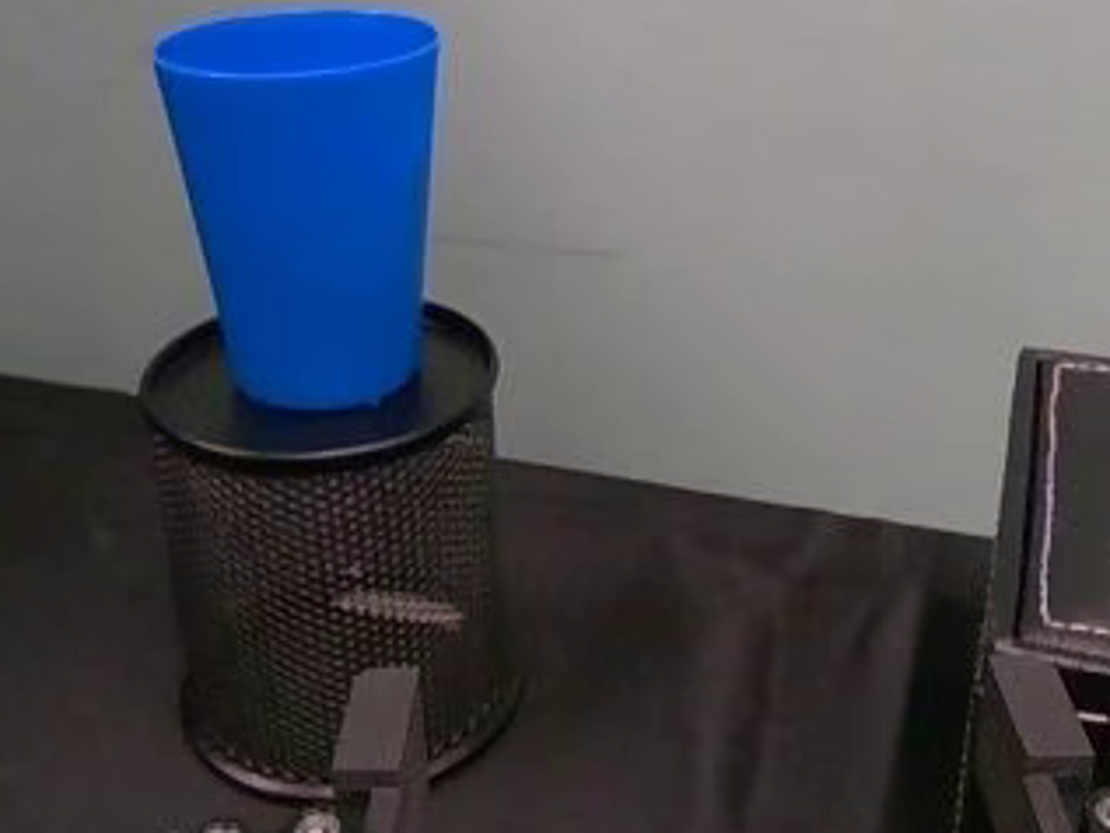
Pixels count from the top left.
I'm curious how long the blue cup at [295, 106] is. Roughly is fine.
~10 centimeters
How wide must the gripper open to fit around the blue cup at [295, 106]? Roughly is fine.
~5 centimeters
